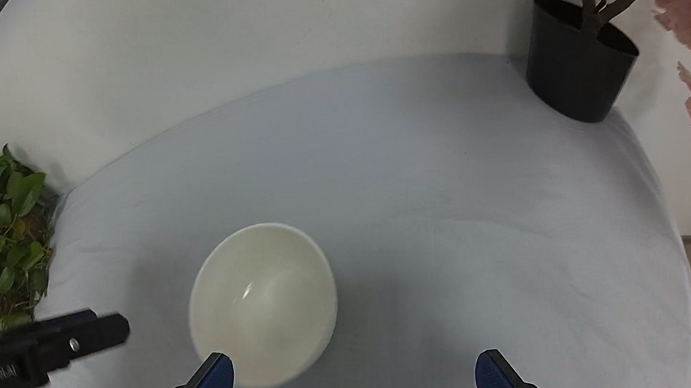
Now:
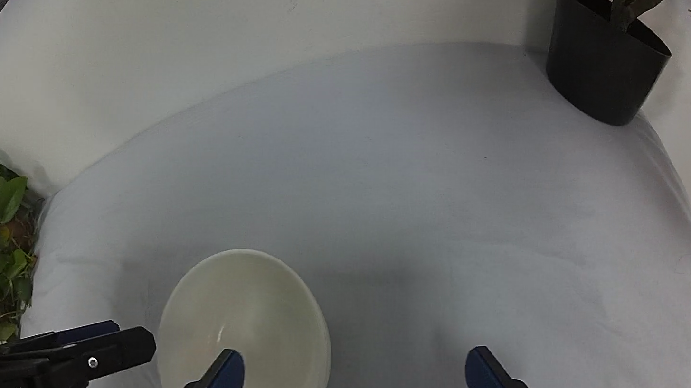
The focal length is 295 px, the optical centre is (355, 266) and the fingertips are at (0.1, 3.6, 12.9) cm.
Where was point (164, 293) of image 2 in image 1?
[190, 267]
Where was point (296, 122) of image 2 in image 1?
[308, 124]
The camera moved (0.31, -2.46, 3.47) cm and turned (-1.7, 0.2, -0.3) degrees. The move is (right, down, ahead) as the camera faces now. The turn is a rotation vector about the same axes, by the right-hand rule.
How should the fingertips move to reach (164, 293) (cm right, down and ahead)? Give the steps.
Match in image 1: (190, 267)
Lens distortion: too large to triangulate
Depth: about 19.1 cm
Right of the camera: about -14.7 cm
Down from the camera: about 2.1 cm
Offset = (right, down, depth) - fingertips = (-14.7, 2.1, 19.1) - (0.1, 3.6, 12.9) = (-14.8, -1.5, 6.2) cm
If I closed now, would that point be between the fingertips? no
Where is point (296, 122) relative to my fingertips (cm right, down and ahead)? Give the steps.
Match in image 1: (308, 124)
Lens distortion: too large to triangulate
Depth: about 22.7 cm
Right of the camera: about -5.1 cm
Down from the camera: about -12.4 cm
Offset = (right, down, depth) - fingertips = (-5.1, -12.4, 22.7) - (0.1, 3.6, 12.9) = (-5.2, -16.0, 9.8) cm
If I closed now, would that point be between the fingertips? no
